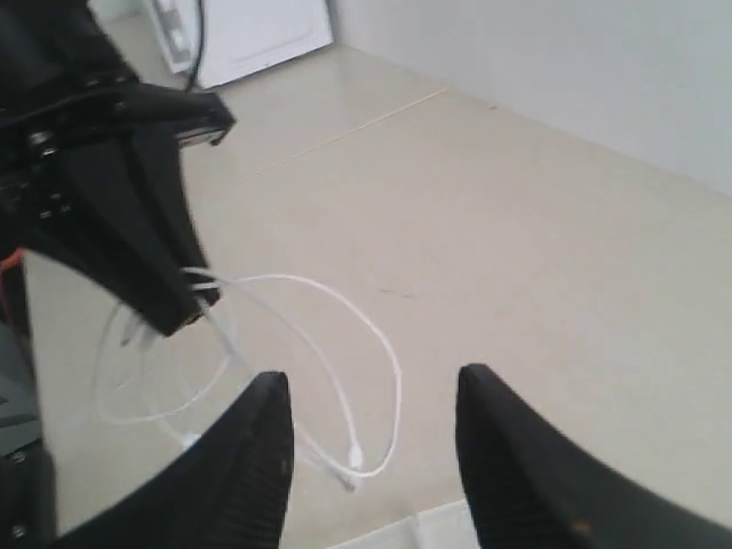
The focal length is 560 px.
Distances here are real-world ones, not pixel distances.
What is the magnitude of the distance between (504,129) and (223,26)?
0.63 metres

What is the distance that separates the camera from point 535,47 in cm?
75.3

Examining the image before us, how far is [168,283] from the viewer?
219 millimetres

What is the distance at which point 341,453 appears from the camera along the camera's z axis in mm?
461

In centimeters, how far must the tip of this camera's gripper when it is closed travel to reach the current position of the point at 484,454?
3.0

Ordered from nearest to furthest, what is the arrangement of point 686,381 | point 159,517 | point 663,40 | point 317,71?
1. point 159,517
2. point 686,381
3. point 663,40
4. point 317,71

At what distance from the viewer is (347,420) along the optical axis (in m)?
0.48

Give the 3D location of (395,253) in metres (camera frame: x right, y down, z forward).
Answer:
(0.035, 0.001, 0.647)

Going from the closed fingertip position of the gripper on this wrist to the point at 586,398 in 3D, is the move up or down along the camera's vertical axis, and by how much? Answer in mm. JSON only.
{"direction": "down", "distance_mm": 85}

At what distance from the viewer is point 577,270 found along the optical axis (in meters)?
0.57

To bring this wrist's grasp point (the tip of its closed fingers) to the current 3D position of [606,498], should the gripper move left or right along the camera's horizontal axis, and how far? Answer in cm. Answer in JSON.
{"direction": "right", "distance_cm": 2.8}

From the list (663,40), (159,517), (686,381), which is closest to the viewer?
(159,517)

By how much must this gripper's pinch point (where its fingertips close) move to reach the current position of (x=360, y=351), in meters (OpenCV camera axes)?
(-0.005, 0.062, 0.422)

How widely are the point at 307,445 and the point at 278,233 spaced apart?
0.32 metres

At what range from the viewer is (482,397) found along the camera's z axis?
0.10 metres

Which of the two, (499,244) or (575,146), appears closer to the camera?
(499,244)

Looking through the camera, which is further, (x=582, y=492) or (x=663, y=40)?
(x=663, y=40)

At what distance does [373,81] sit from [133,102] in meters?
0.86

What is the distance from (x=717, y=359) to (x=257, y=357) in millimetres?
407

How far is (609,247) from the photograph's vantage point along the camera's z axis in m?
0.59

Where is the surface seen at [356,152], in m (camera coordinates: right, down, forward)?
(-0.012, -0.150, 0.848)

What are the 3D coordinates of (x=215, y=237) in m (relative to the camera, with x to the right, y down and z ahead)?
(-0.196, -0.020, 0.744)

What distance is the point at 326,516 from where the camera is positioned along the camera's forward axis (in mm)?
423

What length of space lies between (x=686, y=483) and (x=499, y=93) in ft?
2.01

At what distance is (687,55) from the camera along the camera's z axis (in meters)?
0.58

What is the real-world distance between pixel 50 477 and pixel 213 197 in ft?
1.45

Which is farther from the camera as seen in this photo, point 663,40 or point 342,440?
point 663,40
